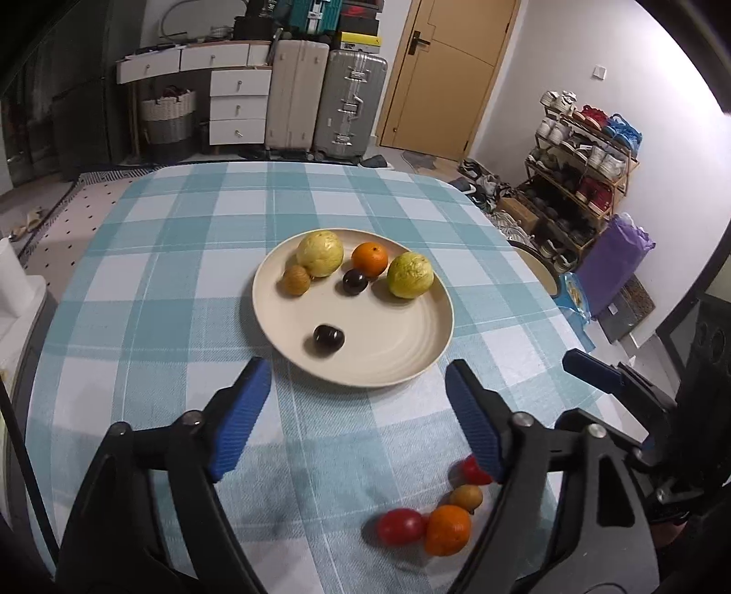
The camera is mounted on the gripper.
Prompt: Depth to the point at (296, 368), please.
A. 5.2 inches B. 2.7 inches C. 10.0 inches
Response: C. 10.0 inches

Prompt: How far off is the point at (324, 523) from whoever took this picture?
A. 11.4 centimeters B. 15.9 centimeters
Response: B. 15.9 centimeters

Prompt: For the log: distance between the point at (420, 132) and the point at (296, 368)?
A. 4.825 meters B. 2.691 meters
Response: B. 2.691 meters

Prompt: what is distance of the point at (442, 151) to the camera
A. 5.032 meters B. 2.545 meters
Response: B. 2.545 meters

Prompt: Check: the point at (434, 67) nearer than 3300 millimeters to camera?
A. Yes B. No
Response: A. Yes

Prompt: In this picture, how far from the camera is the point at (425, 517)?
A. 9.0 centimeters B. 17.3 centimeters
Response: B. 17.3 centimeters

